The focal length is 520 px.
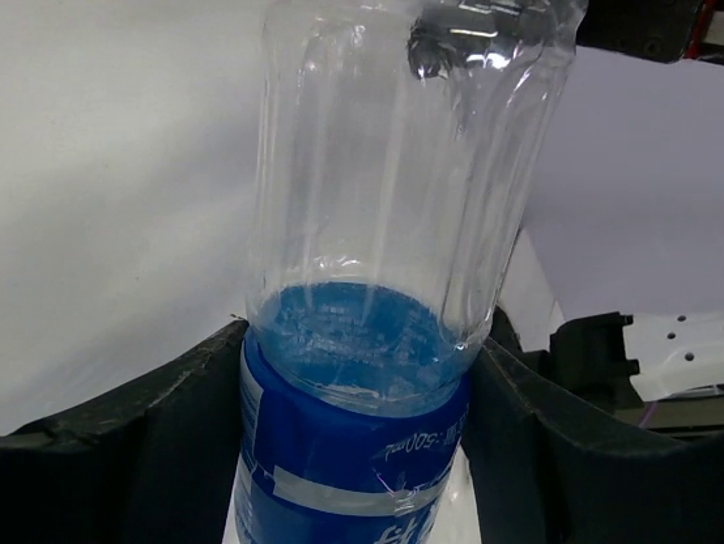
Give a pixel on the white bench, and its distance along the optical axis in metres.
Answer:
(92, 160), 0.252 metres

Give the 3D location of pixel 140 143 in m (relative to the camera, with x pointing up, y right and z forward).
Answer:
(0.068, -0.117, 0.275)

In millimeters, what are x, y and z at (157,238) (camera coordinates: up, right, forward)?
(17, -106, 270)

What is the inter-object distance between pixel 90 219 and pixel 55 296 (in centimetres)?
4.1

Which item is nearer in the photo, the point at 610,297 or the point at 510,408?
the point at 510,408

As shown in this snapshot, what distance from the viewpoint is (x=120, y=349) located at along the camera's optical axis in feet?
0.79

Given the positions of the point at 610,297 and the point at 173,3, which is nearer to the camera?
the point at 173,3

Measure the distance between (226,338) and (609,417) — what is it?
3.54 inches

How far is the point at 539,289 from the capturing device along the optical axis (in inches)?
29.12

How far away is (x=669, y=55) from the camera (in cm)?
16.0

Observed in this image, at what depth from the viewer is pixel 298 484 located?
11.6cm

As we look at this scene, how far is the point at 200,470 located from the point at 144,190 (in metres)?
0.20

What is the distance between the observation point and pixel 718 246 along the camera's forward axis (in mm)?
650

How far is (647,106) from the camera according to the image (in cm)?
60.2

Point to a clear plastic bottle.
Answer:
(397, 199)

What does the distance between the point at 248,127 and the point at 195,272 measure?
0.380 feet

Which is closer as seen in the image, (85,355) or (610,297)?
(85,355)

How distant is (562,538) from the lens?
67 mm

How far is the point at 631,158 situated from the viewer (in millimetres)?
637
